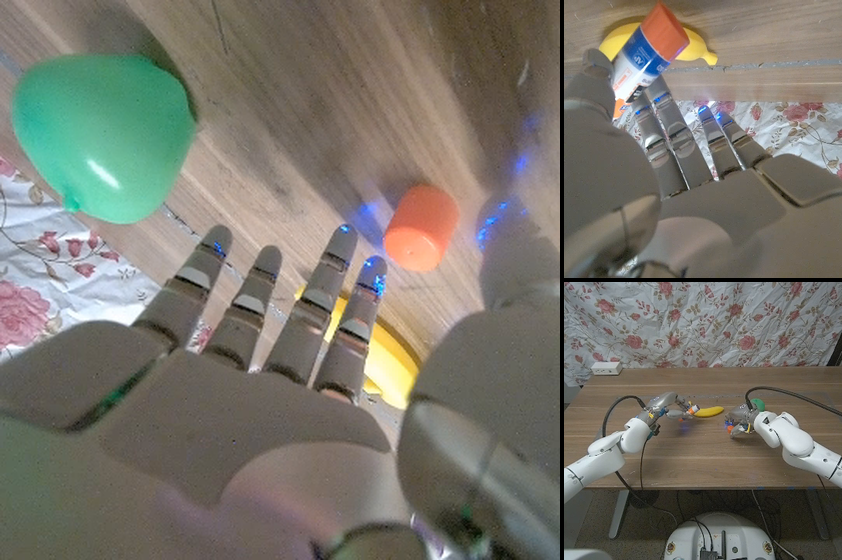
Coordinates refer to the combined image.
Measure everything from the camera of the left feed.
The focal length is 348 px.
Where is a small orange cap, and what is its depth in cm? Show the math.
Pixel: (419, 229)
Endpoints: (394, 214), (450, 242)
Size in pixels = sqrt((450 - 394)^2 + (242 - 214)^2) = 63 px
Real size ≈ 2.6 cm
Depth = focal length * real size / size in pixels = 348 * 2.6 / 63 = 14.4 cm
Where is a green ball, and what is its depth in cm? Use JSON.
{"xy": [106, 132], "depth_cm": 14.8}
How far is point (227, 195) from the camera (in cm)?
24.1
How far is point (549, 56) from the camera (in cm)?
9.9
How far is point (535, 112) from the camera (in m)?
0.111
